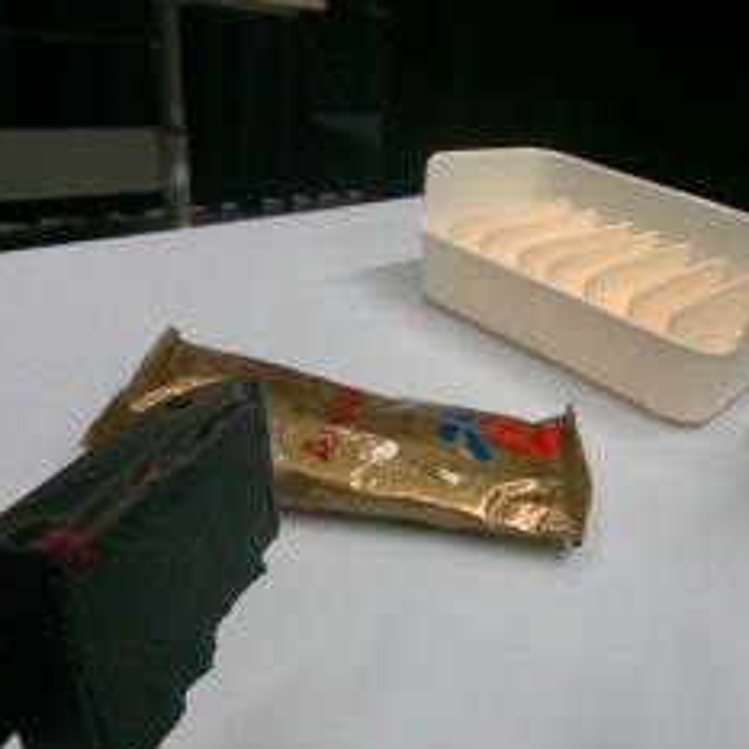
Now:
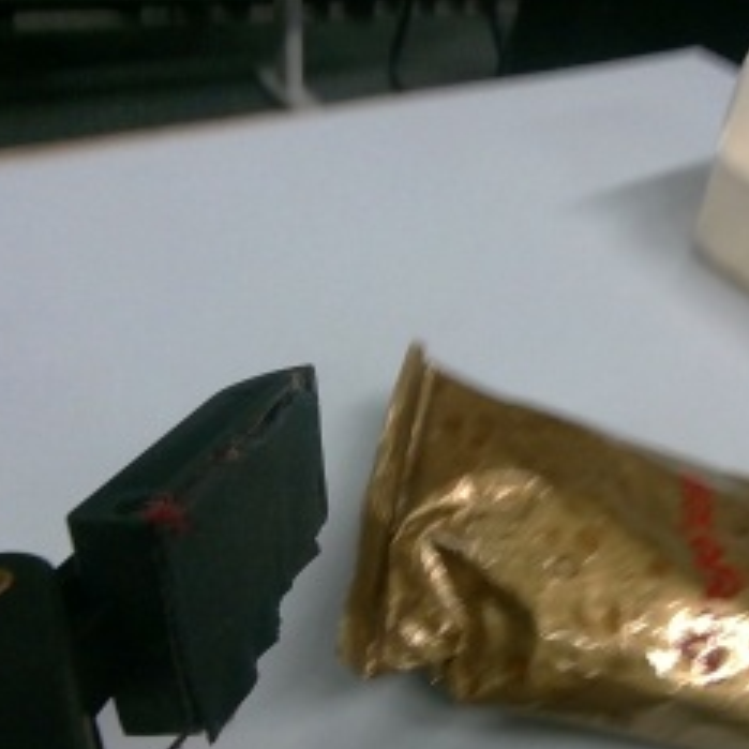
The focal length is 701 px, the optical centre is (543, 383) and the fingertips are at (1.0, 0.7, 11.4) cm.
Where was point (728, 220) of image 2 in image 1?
[434, 271]
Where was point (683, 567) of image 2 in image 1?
[317, 413]
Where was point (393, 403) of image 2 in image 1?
[150, 352]
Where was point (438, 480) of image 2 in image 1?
[168, 380]
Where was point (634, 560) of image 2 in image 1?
[286, 411]
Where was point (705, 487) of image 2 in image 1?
[361, 391]
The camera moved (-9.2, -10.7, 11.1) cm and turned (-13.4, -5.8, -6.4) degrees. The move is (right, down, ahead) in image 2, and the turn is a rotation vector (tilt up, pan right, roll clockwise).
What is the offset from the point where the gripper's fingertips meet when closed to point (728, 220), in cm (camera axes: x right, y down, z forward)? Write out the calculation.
In image 1: (434, 271)
Lens distortion: small
Corrected for the turn = (434, 271) rotated by (13.4, 5.8, 6.4) degrees = (524, 87)
Shift in x = 524 − 728 = -204 px
Pixels from centre = 524 − 543 = -19 px
Depth = (focal length × move right − pixels from centre × move ahead) ÷ shift = (701 × (-9.2) − (-19) × 11.1) ÷ (-204) = (-6449.2 − (-210.9)) ÷ (-204) = -6238.3 ÷ (-204) = 30.6 cm
Right of the camera = (x − centre x) × depth ÷ focal length = (728 − 543) × 30.6 ÷ 701 = 8.1 cm
Down from the camera = (y − centre y) × depth ÷ focal length = (220 − 383) × 30.6 ÷ 701 = -7.1 cm
From the fingertips = (right, down, depth) − fingertips = (8.1, -7.1, 30.6) − (1.0, 0.7, 11.4) = (7.1, -7.8, 19.2) cm
Would closing now pinch that exact spot? no
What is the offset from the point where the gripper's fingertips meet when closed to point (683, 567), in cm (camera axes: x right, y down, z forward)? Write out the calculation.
In image 1: (317, 413)
Lens distortion: small
Corrected for the turn = (317, 413) rotated by (13.4, 5.8, 6.4) degrees = (397, 227)
Shift in y = 227 − 567 = -340 px
Pixels from centre = 227 − 383 = -156 px
Depth = (focal length × move down − pixels from centre × move ahead) ÷ shift = (701 × (-10.7) − (-156) × 11.1) ÷ (-340) = (-7500.7 − (-1731.6)) ÷ (-340) = -5769.1 ÷ (-340) = 17.0 cm
Right of the camera = (x − centre x) × depth ÷ focal length = (683 − 543) × 17.0 ÷ 701 = 3.4 cm
Down from the camera = (y − centre y) × depth ÷ focal length = (567 − 383) × 17.0 ÷ 701 = 4.5 cm
From the fingertips = (right, down, depth) − fingertips = (3.4, 4.5, 17.0) − (1.0, 0.7, 11.4) = (2.4, 3.8, 5.6) cm
Would closing now pinch that exact spot? no
